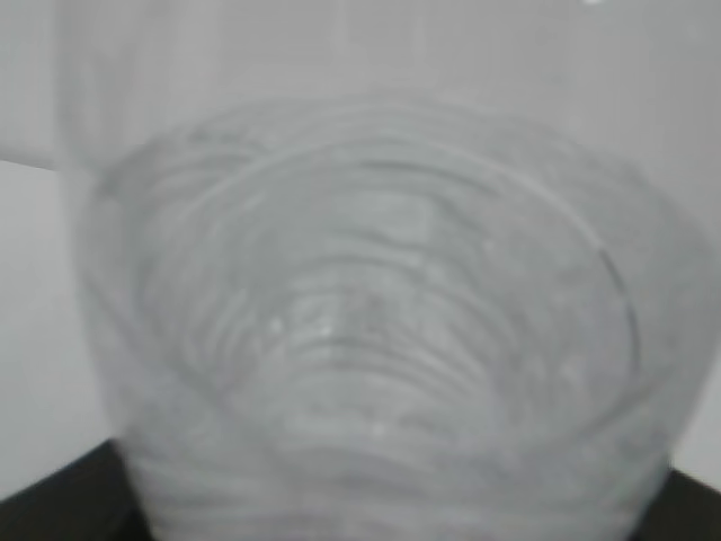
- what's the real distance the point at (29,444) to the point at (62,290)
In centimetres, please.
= 15.6
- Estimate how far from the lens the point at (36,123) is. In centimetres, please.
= 59.2
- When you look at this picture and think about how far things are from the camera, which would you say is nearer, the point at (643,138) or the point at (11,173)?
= point at (643,138)
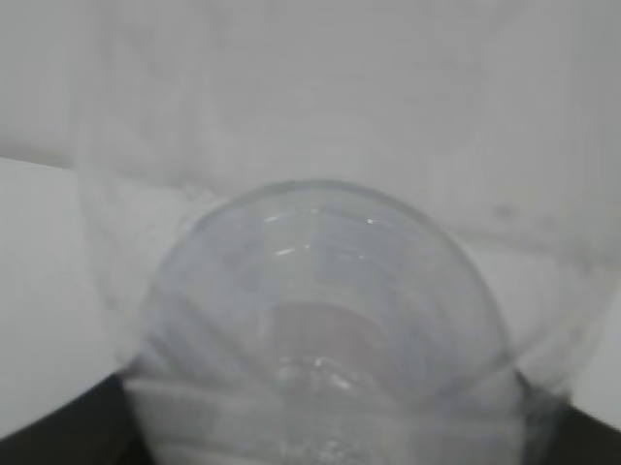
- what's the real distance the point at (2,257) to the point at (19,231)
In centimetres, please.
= 2.5
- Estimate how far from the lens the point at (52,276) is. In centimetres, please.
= 27.0
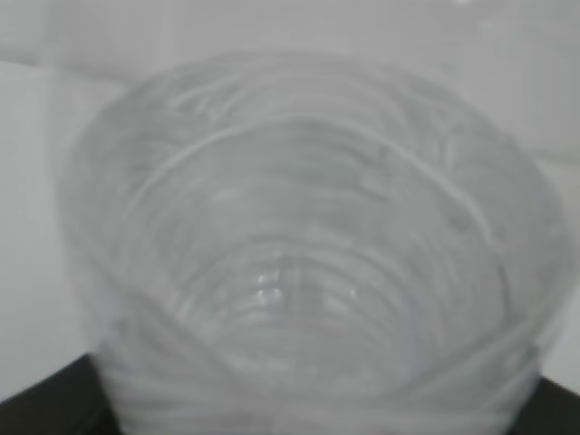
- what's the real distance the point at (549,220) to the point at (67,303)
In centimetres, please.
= 31.7
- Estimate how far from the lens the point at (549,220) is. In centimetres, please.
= 32.2
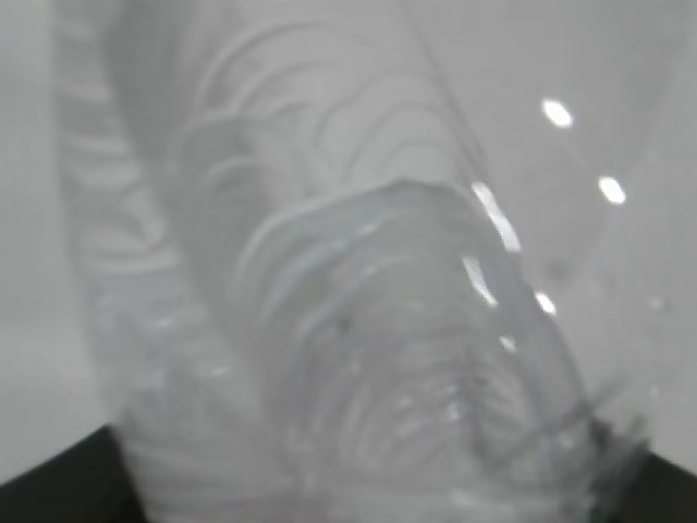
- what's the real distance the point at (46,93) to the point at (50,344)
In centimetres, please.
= 16.6
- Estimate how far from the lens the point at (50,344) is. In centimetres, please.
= 32.9
